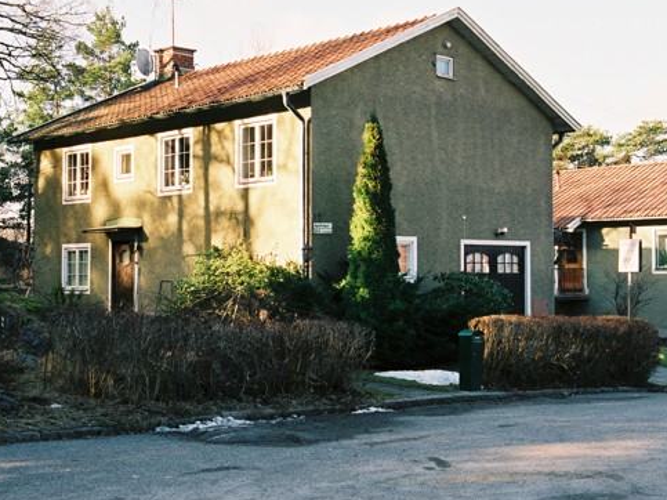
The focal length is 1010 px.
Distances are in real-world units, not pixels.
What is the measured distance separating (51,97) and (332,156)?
104 ft

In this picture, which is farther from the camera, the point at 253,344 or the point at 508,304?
the point at 508,304

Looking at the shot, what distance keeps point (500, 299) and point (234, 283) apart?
5.60 m

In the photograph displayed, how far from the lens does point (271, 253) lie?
2167 centimetres

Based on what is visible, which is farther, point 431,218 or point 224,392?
point 431,218

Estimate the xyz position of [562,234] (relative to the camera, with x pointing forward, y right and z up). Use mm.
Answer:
(35891, 8144, 566)

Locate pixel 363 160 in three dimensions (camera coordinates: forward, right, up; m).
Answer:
(20.34, 0.61, 1.80)

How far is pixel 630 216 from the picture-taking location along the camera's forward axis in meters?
33.4

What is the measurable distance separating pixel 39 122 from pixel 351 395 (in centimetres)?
4301

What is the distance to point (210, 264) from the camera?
21.8 meters

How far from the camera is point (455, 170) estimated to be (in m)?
23.9

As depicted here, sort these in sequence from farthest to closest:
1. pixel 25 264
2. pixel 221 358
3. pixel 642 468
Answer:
pixel 25 264
pixel 221 358
pixel 642 468

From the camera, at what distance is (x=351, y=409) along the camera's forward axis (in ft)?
44.8

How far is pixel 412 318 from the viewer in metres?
19.5

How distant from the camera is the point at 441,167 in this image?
23.6m

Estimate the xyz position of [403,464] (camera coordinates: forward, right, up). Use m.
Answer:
(9.32, 0.65, -1.98)

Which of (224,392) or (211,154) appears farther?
(211,154)

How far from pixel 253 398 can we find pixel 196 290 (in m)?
7.86

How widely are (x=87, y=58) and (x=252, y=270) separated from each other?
126ft

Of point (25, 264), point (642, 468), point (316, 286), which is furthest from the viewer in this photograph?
point (25, 264)

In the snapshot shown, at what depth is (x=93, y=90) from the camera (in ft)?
185

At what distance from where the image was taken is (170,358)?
12.8 meters

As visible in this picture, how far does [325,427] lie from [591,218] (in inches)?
965
